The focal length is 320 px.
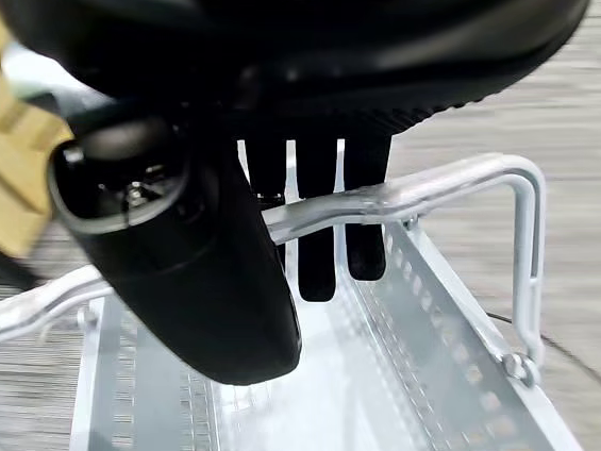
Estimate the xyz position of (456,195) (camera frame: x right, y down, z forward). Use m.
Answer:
(0.053, -0.010, 0.111)

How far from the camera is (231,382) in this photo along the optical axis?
88 mm

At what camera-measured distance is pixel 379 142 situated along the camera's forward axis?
0.107 metres

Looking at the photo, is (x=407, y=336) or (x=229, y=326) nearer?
(x=229, y=326)

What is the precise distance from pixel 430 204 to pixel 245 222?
0.069 meters

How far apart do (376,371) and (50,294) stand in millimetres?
371

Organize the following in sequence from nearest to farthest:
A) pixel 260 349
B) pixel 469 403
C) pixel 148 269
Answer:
pixel 148 269, pixel 260 349, pixel 469 403

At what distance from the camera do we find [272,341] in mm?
82

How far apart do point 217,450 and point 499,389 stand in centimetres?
26.3

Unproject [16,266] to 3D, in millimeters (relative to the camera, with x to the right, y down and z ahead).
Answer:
(-612, 88, 669)

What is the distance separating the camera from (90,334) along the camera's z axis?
0.711ft

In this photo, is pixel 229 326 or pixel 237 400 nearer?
pixel 229 326

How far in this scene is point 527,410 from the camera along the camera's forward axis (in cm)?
18.0

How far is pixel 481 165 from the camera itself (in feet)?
0.391

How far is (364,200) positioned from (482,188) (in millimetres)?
50

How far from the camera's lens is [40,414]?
0.577 metres

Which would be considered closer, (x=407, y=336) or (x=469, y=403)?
(x=469, y=403)

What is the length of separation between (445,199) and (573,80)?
4.119ft

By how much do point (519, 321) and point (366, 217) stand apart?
140mm

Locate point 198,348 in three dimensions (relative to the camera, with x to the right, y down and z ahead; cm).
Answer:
(-2.4, 2.9, 7.3)

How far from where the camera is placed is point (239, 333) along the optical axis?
0.074 m

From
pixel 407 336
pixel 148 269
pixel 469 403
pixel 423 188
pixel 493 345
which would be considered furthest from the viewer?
pixel 407 336

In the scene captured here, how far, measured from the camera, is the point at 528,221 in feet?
0.498
